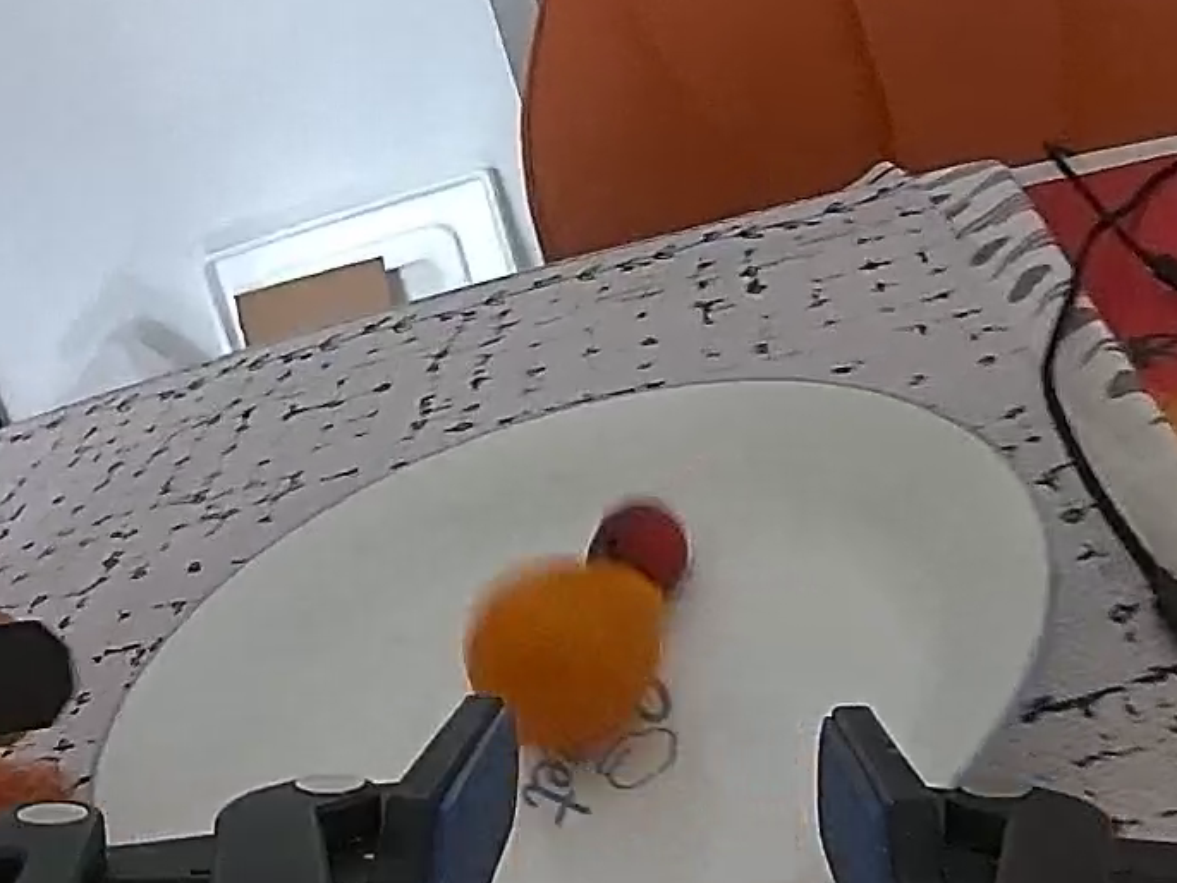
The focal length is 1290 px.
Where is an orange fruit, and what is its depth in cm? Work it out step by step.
Position in the image: (559, 634)
Edge pixels: (553, 753), (570, 560)
Apparent span = sqrt((570 - 553)^2 + (753 - 560)^2) = 194 px
Real span ≈ 4.1 cm
Depth = focal length * real span / apparent span = 1290 * 4.1 / 194 = 27.3 cm
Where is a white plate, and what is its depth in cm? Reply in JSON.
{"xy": [865, 548], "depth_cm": 28.6}
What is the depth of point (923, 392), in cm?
38.3
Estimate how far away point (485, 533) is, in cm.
33.2
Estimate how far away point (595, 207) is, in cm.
76.2
